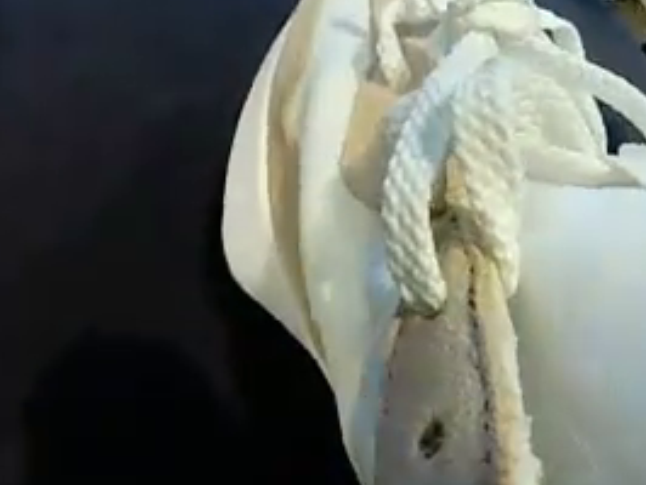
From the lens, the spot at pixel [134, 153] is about 0.203 metres away.
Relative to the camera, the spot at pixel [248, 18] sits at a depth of 0.255 metres.
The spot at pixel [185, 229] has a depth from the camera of 0.195 metres.
